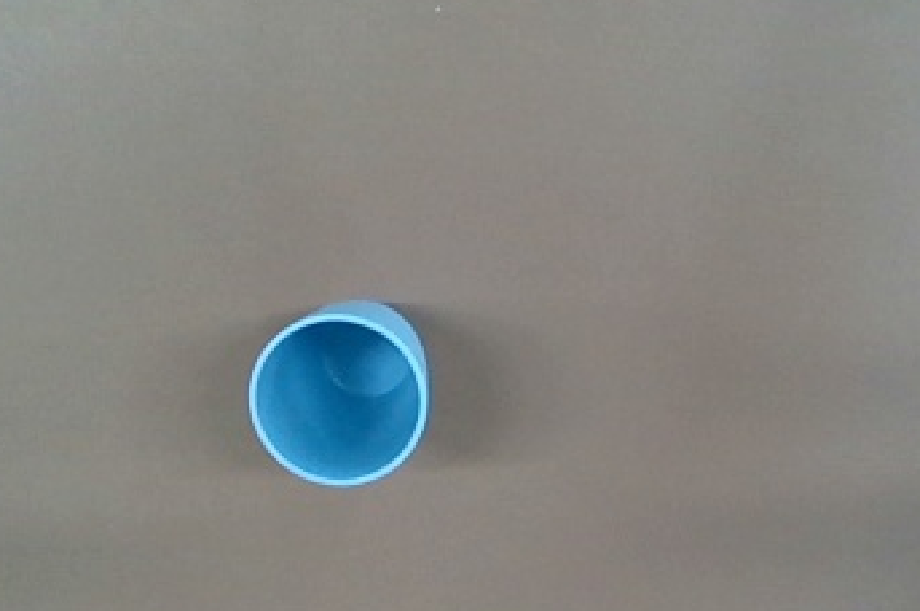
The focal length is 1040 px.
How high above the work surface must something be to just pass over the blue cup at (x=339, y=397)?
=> It reaches 10.2 centimeters.
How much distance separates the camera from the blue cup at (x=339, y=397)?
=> That's 54.7 centimeters.
